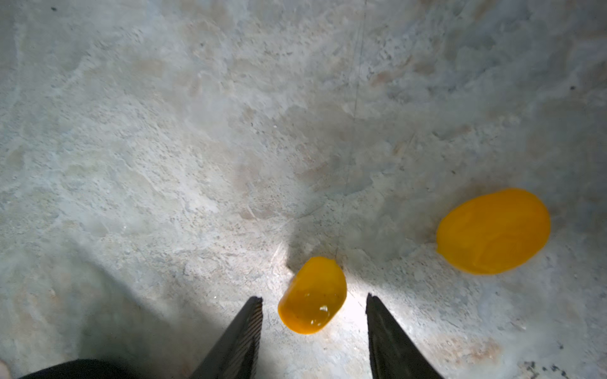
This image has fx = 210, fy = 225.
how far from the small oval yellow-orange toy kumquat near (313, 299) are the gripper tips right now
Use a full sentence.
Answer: The distance from the fingertips to the small oval yellow-orange toy kumquat near (313, 299) is 0.5 cm.
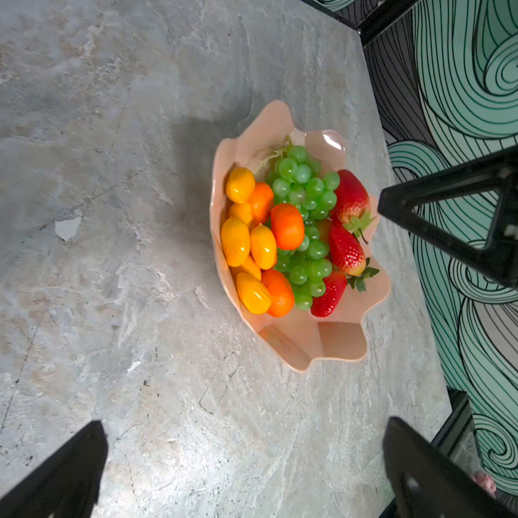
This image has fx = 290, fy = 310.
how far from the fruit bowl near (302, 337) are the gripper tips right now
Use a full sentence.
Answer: The distance from the fingertips to the fruit bowl near (302, 337) is 20.0 cm.
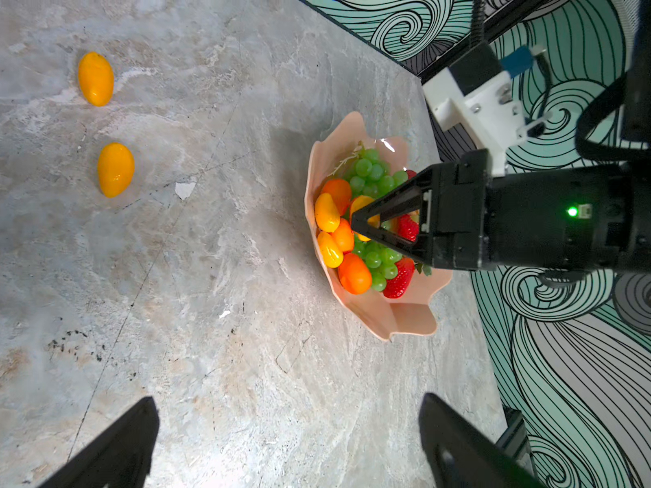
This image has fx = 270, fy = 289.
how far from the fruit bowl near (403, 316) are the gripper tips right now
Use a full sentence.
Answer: The distance from the fingertips to the fruit bowl near (403, 316) is 25.6 cm.
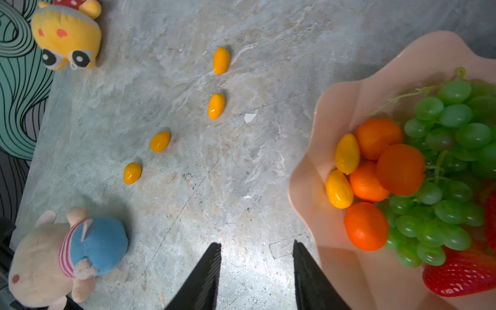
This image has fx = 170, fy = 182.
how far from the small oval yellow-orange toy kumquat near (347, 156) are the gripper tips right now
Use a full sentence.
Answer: The distance from the fingertips to the small oval yellow-orange toy kumquat near (347, 156) is 13.6 cm.
